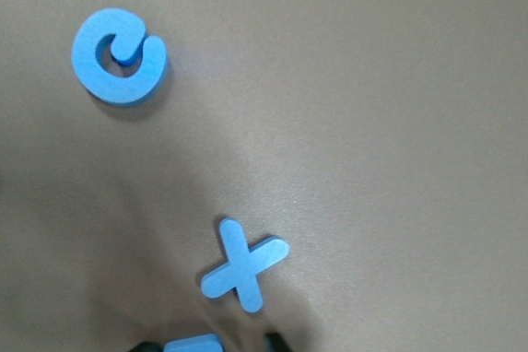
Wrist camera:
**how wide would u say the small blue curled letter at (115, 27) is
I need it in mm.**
around 32 mm

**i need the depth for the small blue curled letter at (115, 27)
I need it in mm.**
around 123 mm

